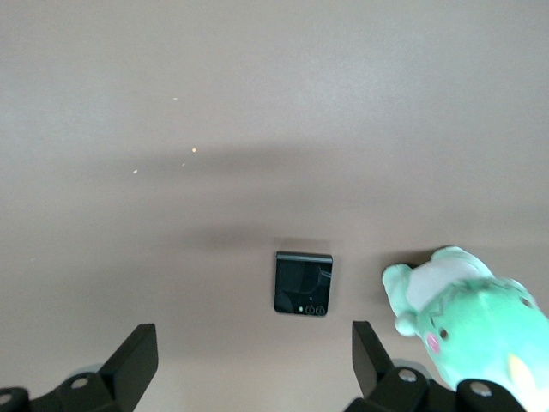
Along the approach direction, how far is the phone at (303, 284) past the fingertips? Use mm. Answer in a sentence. The approach depth from the fingertips to the phone at (303, 284) is about 255 mm.
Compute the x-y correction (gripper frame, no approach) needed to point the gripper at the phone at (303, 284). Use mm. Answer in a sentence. The alignment correction needed for the phone at (303, 284) in the tool frame is 47 mm right and 69 mm down.
